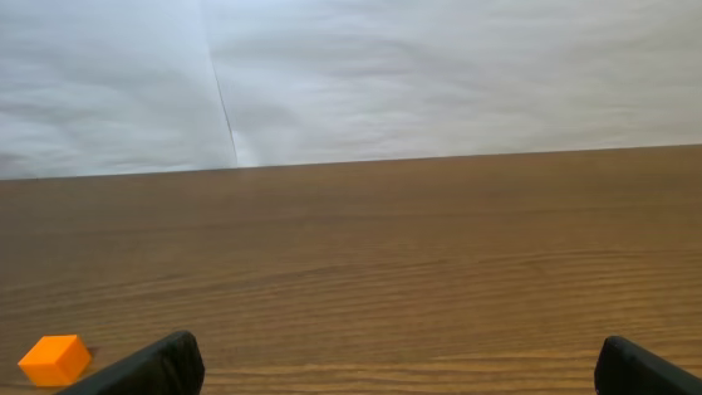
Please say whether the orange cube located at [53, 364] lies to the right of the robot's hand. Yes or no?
No.
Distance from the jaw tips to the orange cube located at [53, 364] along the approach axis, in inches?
5.4
